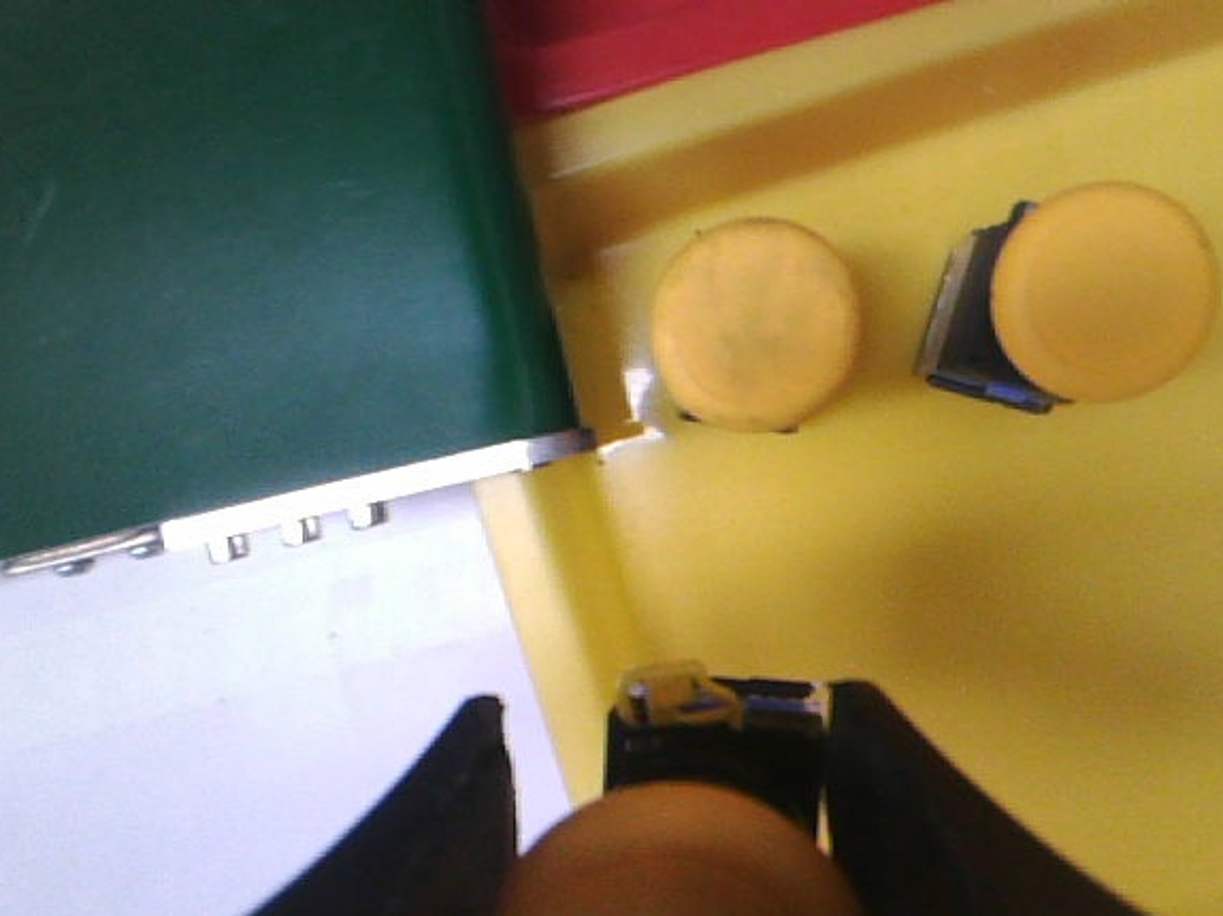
How broad is the yellow-capped button seen at 1104,297? Round it.
4 cm
Which is closer to the camera if you compare the yellow plastic tray and the yellow-capped button seen at 1104,297?
the yellow-capped button
